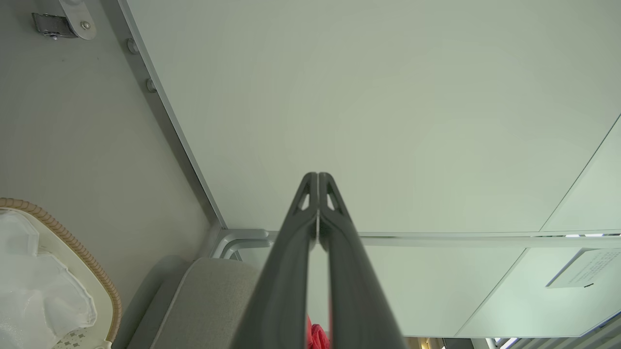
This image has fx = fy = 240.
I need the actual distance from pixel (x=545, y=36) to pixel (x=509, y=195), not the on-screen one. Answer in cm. 44.4cm
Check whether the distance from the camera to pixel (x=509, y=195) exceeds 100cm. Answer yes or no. no
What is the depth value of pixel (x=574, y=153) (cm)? Roughly 57.2cm from the viewpoint.
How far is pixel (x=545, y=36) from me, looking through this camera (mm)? Depth: 435mm.
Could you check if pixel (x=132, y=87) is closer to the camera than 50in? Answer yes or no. yes
